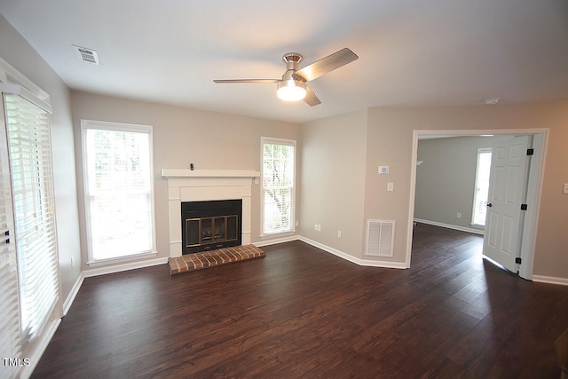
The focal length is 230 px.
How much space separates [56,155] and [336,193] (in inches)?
148

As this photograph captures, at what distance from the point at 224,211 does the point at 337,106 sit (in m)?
2.61

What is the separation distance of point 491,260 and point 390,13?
448cm

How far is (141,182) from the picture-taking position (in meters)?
3.43

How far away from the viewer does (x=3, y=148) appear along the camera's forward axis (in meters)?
1.46

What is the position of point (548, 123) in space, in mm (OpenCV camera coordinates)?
(3540, -881, 3078)

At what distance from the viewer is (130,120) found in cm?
329

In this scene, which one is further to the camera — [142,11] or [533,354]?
[533,354]

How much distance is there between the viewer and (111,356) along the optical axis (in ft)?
6.07

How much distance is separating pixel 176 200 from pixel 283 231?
222cm

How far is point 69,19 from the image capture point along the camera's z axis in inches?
61.3

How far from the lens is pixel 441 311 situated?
250 centimetres

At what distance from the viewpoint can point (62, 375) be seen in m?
1.67

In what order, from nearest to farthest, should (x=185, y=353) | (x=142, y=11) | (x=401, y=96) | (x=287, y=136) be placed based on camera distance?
(x=142, y=11) → (x=185, y=353) → (x=401, y=96) → (x=287, y=136)

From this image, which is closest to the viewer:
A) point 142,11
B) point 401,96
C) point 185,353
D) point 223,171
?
point 142,11

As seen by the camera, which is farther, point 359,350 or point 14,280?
point 359,350

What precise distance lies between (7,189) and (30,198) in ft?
1.23

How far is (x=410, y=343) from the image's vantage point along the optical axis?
6.70 ft

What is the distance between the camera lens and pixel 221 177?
4.04 metres

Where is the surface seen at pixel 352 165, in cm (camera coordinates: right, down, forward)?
(116, -40, 386)

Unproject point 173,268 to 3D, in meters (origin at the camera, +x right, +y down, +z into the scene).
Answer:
(-1.58, 1.13, 3.29)

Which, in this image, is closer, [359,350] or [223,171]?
[359,350]

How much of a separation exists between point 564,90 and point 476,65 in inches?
64.0
